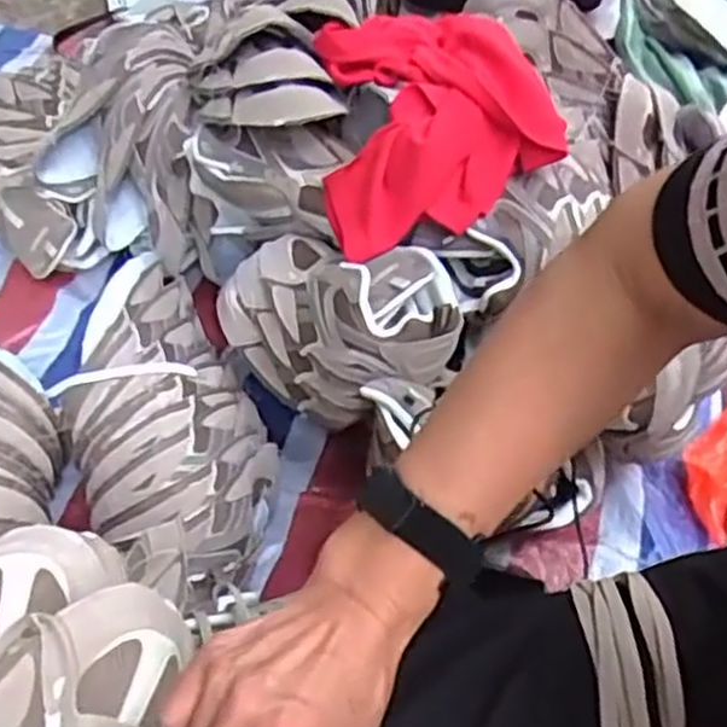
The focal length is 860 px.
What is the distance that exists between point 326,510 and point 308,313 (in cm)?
22.6

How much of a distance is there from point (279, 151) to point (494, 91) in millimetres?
209

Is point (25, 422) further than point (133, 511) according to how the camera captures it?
Yes

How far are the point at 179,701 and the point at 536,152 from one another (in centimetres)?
57.4

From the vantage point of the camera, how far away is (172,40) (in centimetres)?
95.9

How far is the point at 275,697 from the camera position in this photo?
0.373 m

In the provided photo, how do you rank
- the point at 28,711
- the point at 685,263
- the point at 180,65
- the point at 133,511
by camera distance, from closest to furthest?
the point at 685,263 < the point at 28,711 < the point at 133,511 < the point at 180,65

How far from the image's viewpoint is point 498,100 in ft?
2.562

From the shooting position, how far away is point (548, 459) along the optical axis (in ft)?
1.378

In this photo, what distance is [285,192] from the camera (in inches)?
33.06

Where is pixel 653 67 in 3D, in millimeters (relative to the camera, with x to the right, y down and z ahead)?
(458, -468, 1361)

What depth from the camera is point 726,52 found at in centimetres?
142.6

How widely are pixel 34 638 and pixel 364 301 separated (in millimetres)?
380

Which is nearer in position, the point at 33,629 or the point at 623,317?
the point at 623,317

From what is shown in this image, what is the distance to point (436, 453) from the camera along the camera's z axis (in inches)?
16.22

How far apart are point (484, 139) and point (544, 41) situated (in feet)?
0.865

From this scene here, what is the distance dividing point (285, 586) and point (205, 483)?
0.561 ft

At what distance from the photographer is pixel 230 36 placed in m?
0.818

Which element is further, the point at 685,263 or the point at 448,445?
the point at 448,445

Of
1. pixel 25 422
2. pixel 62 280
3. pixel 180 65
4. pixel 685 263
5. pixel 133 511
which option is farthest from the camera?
pixel 62 280

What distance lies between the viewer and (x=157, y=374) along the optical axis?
825 millimetres

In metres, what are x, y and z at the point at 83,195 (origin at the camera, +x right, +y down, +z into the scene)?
(-0.335, -0.202, 1.030)

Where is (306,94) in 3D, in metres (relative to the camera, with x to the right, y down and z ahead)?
(-0.053, -0.247, 0.792)
